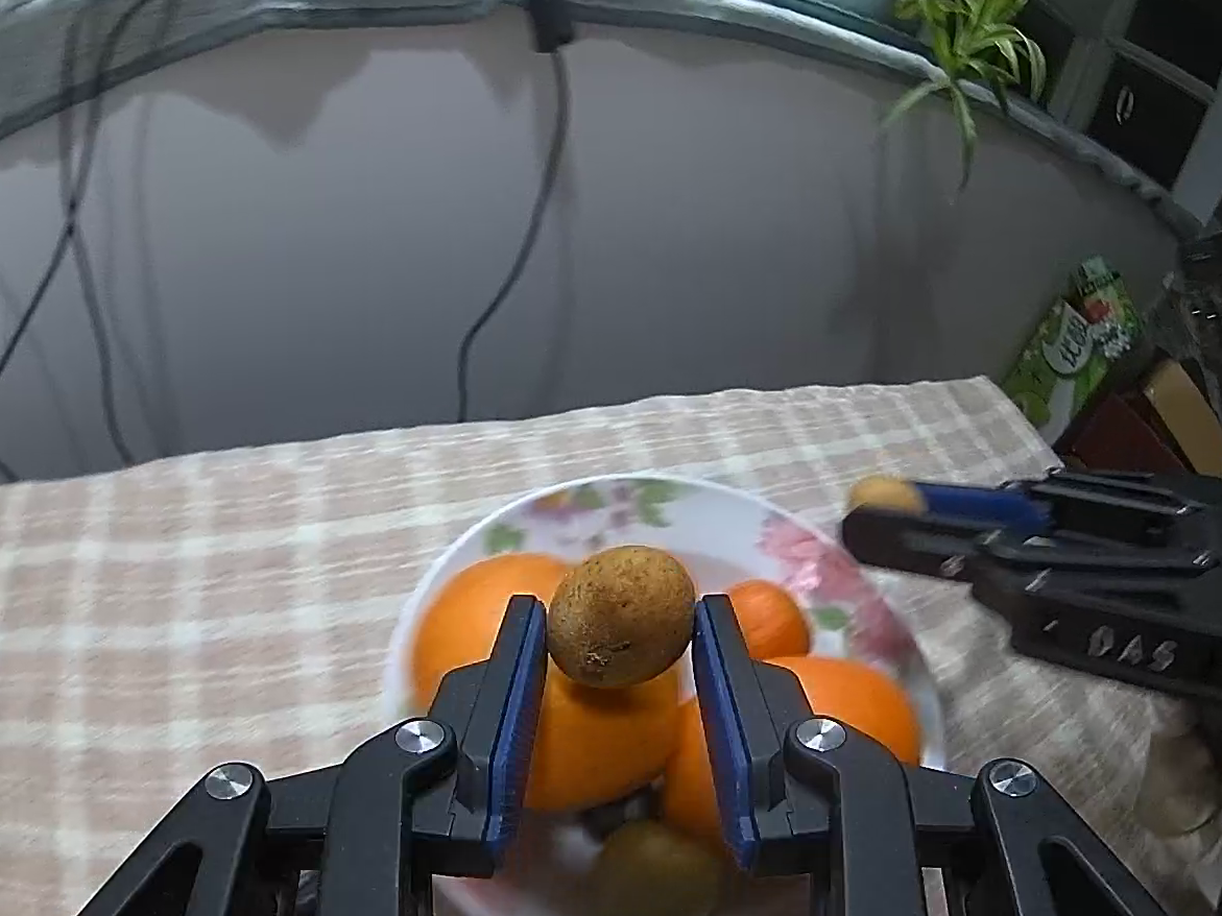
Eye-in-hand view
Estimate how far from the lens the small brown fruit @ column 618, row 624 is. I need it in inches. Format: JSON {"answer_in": 4.4}
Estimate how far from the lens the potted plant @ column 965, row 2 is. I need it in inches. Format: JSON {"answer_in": 10.7}
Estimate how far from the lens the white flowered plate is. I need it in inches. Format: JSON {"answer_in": 9.4}
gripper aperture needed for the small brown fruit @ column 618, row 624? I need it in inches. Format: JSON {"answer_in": 1.1}
